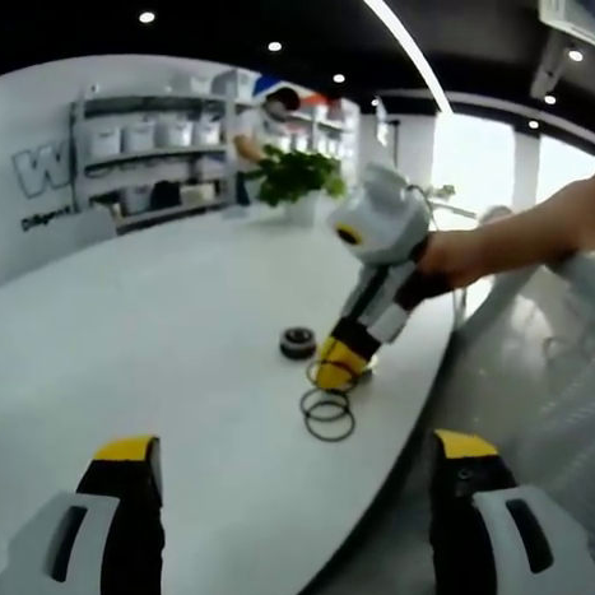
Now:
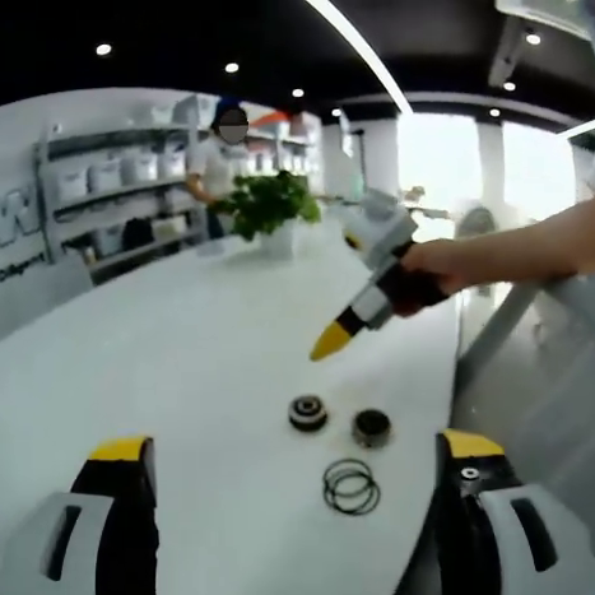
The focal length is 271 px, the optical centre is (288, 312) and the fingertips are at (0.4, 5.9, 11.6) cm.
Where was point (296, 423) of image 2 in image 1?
[286, 350]
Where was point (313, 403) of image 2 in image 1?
[304, 333]
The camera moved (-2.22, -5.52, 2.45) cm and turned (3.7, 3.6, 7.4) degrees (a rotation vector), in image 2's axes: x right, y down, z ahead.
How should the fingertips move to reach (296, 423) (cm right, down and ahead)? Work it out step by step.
In image 1: (286, 350)
Lens distortion: too large to triangulate
Estimated depth: about 27.1 cm
Right of the camera: about 0.8 cm
Down from the camera: about 11.8 cm
Offset = (right, down, depth) - fingertips = (0.8, 11.8, 27.1) - (0.4, 5.9, 11.6) = (0.4, 5.9, 15.5) cm
Between the fingers? no
